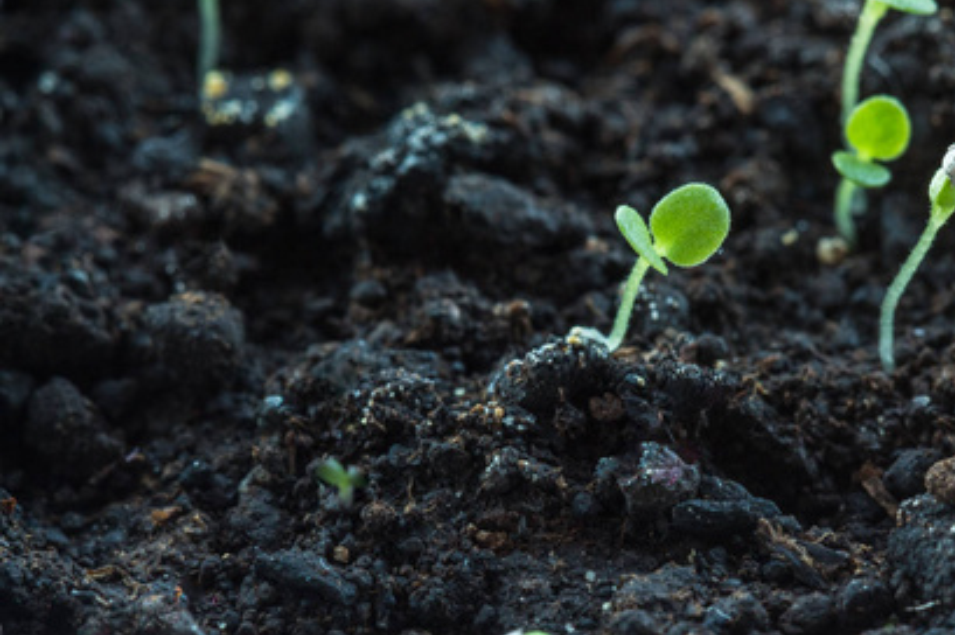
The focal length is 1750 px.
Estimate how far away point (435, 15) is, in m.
0.150
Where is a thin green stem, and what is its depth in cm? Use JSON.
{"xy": [900, 290], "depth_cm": 11.6}
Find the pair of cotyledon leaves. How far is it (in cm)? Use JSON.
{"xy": [678, 227], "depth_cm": 11.0}
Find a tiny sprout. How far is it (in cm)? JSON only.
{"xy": [939, 215], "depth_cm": 11.2}
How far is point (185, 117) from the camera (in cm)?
14.5
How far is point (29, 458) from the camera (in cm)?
11.8
